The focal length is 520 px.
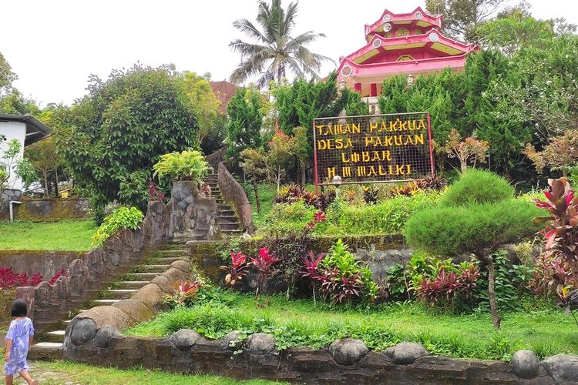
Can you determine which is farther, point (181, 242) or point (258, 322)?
point (181, 242)

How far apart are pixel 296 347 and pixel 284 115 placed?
1331 centimetres

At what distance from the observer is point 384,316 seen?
799cm

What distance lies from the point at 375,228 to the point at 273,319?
3.81m

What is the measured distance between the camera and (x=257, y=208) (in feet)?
52.4

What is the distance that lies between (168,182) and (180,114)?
2.16m

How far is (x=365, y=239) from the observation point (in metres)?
9.37

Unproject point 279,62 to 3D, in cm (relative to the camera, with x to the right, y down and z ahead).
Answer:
(-57, -764, 3038)

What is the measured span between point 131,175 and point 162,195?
3.97 metres

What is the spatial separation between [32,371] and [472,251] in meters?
5.86

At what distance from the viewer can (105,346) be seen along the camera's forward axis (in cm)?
696

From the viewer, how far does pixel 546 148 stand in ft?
43.8

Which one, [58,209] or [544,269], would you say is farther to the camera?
[58,209]

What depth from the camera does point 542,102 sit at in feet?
45.1

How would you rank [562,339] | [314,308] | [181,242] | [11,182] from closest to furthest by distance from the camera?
[562,339] < [314,308] < [181,242] < [11,182]

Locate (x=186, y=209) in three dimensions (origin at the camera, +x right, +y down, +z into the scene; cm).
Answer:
(-229, 37, 1159)

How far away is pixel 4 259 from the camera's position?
12.6 m

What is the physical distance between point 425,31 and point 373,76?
16.8 feet

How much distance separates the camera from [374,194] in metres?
12.9

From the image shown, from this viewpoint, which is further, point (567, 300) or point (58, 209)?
point (58, 209)

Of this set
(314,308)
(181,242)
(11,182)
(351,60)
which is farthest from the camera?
(351,60)

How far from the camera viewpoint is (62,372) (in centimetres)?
671

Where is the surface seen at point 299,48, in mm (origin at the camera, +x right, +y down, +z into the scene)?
(614, -8477, 30453)
